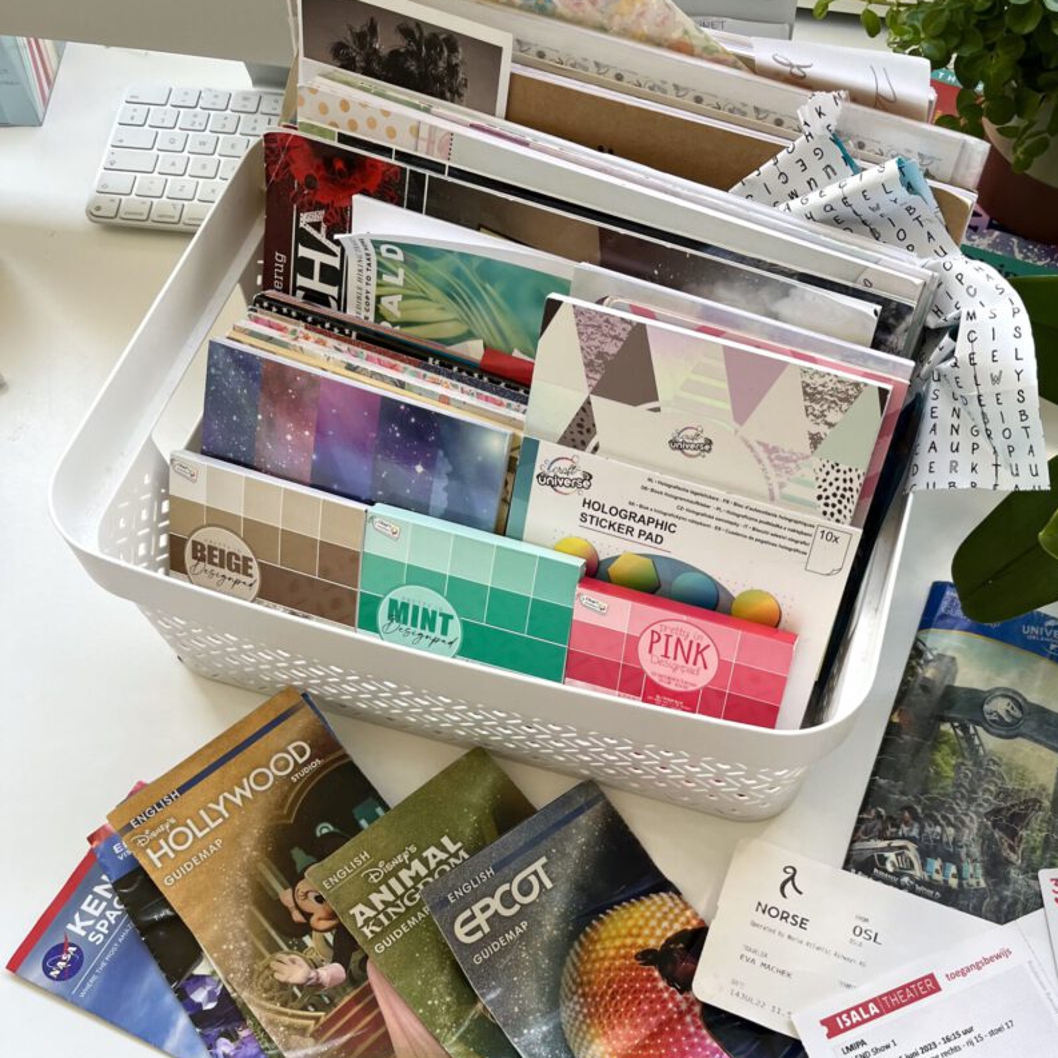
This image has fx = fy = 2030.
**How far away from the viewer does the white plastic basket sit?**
Around 964 millimetres.

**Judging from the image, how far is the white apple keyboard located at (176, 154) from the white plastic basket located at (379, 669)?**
I'd say 477 millimetres.

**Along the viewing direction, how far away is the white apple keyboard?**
1284 millimetres or so.

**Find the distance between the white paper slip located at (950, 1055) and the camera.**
Maybe 994 millimetres.

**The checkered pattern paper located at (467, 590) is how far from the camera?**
Somewhere near 985 millimetres.

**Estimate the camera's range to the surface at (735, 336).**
Maybe 962 millimetres.

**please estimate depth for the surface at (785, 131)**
Estimated at 1029 millimetres.

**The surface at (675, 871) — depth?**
1045 millimetres.

